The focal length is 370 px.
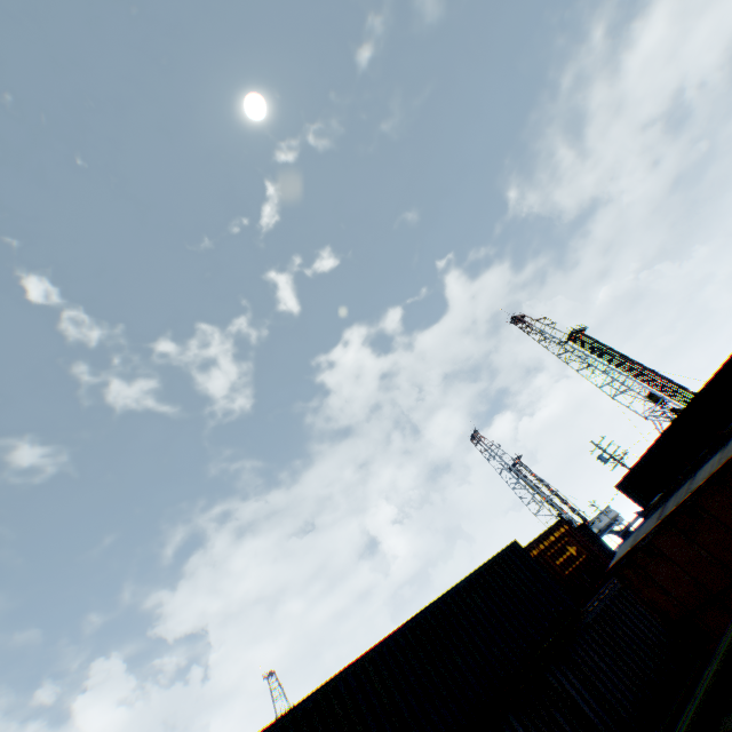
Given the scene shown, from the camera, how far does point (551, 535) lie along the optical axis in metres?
17.8

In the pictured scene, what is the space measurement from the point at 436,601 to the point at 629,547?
5.98 m

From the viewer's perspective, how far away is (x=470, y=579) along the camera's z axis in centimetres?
1278

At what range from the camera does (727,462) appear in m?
8.00

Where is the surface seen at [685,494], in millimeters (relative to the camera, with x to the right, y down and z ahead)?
(7759, 3123, 8883)

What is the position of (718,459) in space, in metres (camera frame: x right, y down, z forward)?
(8.19, 2.16, 8.49)

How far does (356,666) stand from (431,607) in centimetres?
292

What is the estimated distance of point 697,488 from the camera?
856cm

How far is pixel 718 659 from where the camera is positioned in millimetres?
2549

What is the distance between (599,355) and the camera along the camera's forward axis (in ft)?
177

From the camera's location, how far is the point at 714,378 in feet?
66.0

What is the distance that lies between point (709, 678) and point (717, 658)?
0.21 metres

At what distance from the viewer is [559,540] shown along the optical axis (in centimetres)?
1767

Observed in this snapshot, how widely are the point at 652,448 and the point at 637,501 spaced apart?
4.07 meters

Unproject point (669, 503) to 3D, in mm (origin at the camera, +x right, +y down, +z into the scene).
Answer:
(7973, 3619, 9609)

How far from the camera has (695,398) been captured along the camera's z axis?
21.0 meters
